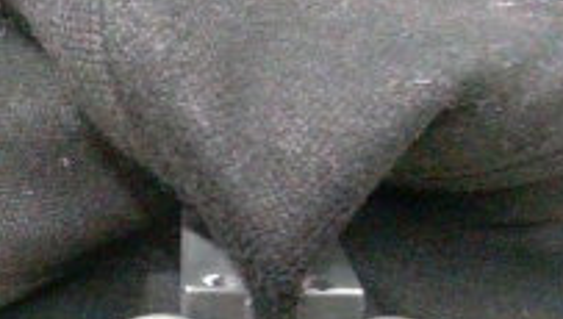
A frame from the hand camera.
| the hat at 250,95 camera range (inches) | 3 |
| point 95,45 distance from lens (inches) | 3 |
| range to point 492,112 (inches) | 4 |
